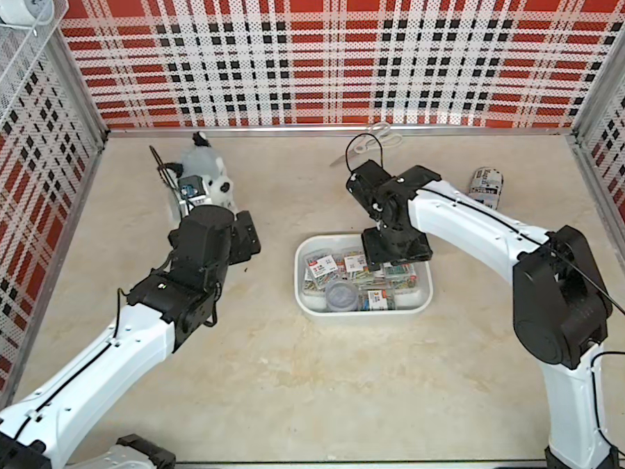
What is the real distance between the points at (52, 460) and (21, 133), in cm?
73.7
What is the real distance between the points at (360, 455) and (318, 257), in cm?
33.3
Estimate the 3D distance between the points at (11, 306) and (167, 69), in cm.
57.4
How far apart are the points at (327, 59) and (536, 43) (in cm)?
45.6
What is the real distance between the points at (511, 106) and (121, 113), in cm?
95.3
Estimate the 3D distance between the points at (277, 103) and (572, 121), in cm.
73.0
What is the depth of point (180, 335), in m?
0.586
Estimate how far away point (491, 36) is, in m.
1.096
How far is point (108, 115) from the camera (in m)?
1.234
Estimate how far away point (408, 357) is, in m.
0.889
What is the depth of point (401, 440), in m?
0.801
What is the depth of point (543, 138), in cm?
125.6
